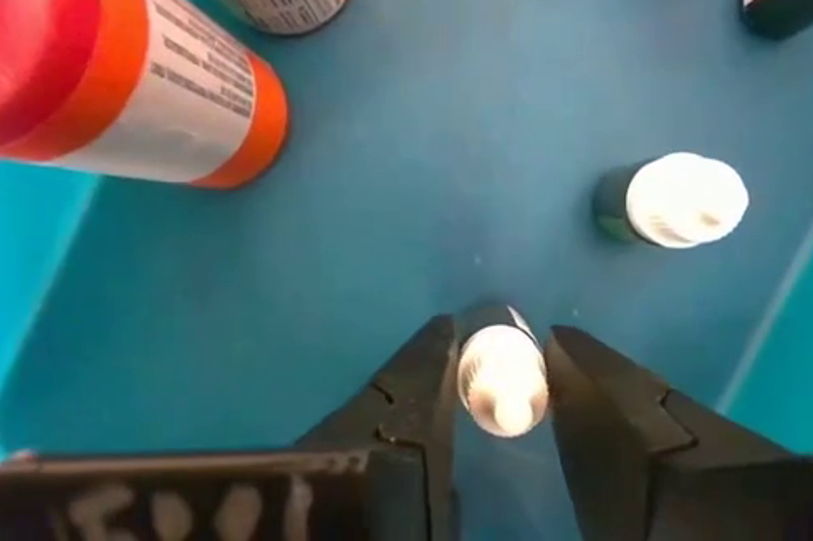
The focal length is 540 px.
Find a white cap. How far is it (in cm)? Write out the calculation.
Position in the image: (687, 192)
Endpoints: (626, 200), (747, 200)
Span in the image = 747 - 626 = 121 px
Real span: about 2.1 cm
Depth = focal length * real span / span in the image = 540 * 2.1 / 121 = 9.4 cm
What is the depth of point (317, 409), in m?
0.135
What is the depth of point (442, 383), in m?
0.076
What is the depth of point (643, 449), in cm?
6.2
